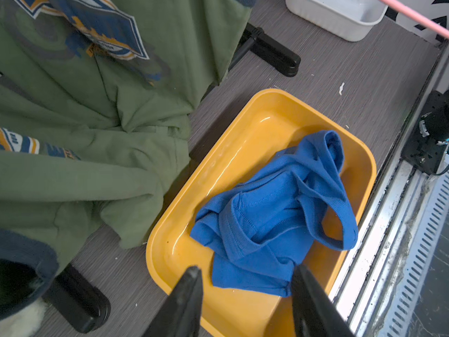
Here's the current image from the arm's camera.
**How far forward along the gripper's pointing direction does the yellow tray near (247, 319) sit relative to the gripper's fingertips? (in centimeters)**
~15.0 centimetres

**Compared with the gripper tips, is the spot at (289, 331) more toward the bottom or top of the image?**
bottom

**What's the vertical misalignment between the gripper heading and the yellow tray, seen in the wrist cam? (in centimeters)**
down 29.9 centimetres

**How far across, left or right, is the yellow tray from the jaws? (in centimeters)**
right 0.6 centimetres

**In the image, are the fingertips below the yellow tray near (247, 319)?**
no

